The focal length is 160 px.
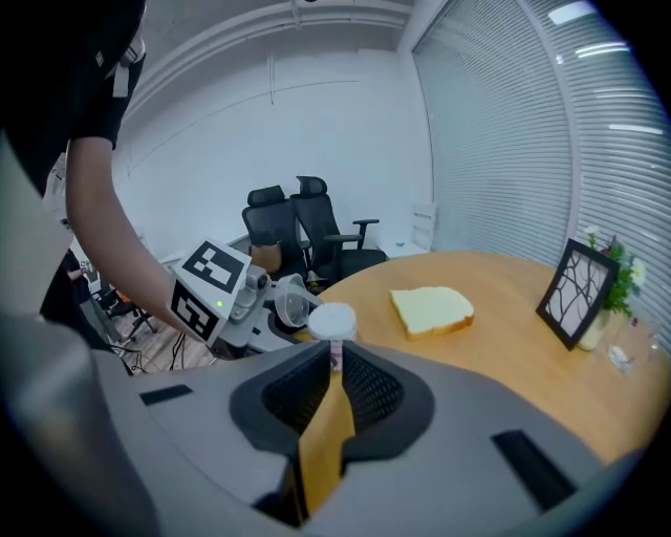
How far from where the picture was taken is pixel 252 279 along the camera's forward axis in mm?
163

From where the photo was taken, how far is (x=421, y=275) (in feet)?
1.222

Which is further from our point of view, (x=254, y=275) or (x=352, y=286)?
(x=352, y=286)

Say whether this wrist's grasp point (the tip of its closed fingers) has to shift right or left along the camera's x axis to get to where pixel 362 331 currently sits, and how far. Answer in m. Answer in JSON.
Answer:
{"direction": "right", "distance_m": 0.048}

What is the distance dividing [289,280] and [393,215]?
5.089 feet

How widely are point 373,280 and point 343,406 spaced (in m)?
0.280

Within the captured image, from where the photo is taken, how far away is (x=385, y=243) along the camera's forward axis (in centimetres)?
163.1

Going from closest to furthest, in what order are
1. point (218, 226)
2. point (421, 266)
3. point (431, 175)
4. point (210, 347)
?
point (210, 347) < point (421, 266) < point (431, 175) < point (218, 226)

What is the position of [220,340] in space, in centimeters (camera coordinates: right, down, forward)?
(-11.0, 7.1, 12.2)

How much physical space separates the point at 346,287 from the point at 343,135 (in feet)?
4.983

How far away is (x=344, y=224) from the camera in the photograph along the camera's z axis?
1.542m

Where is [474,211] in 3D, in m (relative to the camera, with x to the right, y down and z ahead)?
(0.885, -0.350, 0.800)

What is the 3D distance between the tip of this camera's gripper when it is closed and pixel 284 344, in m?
0.070

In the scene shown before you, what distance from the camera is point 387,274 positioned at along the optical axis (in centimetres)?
39.9

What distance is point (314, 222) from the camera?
1.217 m

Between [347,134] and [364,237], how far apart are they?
3.246 feet

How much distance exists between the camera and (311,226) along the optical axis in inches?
47.04

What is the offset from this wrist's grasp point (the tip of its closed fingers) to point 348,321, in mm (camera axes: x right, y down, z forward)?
(20, 5, 53)

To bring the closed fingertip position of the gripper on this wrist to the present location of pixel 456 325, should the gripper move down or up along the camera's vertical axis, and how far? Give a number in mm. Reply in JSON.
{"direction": "down", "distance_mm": 41}

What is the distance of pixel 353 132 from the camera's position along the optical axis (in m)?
1.212

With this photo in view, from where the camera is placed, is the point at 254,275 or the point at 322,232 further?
the point at 322,232

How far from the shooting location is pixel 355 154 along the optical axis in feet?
4.239

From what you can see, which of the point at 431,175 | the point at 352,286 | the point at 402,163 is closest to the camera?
the point at 352,286

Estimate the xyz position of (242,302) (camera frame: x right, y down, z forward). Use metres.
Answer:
(-0.098, 0.038, 0.149)

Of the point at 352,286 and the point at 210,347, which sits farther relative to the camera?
the point at 352,286

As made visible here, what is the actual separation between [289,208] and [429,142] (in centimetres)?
138.3

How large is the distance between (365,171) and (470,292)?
4.677ft
